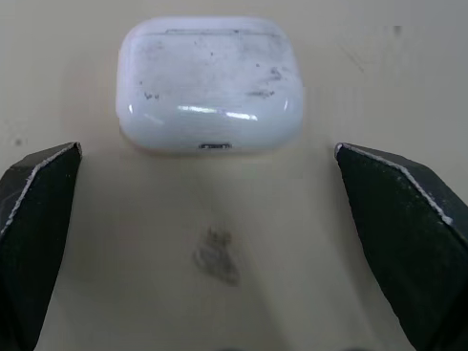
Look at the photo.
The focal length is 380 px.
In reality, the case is five centimetres wide.
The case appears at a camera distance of ten centimetres.
